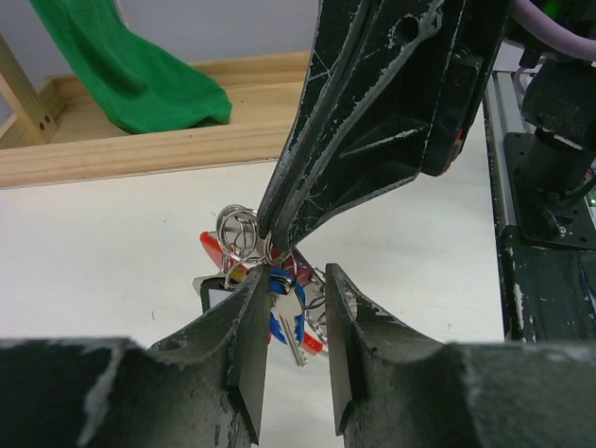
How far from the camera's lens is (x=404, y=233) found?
389 millimetres

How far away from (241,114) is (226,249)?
0.468m

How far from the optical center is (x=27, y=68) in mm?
575

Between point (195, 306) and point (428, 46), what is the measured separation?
0.292 meters

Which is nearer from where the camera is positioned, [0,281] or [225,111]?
[0,281]

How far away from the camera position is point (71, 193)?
0.476 metres

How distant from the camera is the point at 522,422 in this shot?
29 millimetres

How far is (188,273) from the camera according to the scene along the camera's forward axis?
37.2 centimetres

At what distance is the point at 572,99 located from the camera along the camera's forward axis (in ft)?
1.033

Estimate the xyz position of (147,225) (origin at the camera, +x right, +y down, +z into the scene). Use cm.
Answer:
(-17.3, 0.2, 42.5)

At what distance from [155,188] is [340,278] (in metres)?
0.405

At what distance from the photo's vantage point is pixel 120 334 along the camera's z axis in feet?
1.080

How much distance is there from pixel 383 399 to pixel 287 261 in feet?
0.314

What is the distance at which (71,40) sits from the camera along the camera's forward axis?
1.329 ft

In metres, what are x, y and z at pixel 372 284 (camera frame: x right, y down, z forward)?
(0.071, 0.057, 0.348)

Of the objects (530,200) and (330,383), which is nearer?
(330,383)

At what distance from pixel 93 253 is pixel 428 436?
0.431 m

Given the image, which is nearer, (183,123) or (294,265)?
(294,265)

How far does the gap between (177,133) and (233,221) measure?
35.7cm

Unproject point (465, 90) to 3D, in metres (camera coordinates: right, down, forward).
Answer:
(0.063, -0.051, 0.137)

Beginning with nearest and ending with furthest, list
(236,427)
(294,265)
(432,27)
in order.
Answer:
(236,427), (432,27), (294,265)

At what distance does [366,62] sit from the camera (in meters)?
0.118

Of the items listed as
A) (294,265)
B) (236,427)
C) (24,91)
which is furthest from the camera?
(24,91)
